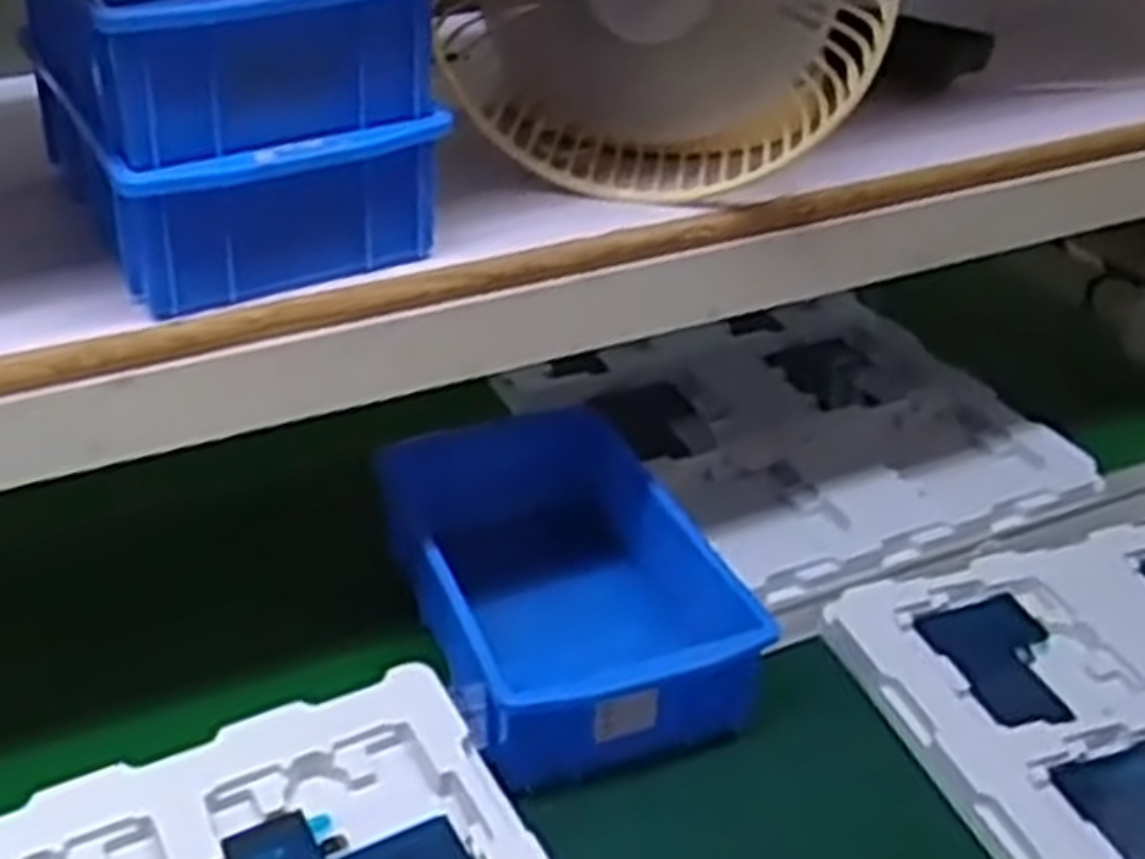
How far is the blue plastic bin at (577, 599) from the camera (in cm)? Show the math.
Opposite edges: (513, 417), (656, 757)
Actual size: about 18.2 cm
Size in the image = sqrt((656 - 513)^2 + (757 - 417)^2) = 369 px
Focal length: about 1340 px
Depth = focal length * actual size / size in the image = 1340 * 18.2 / 369 = 66.1 cm
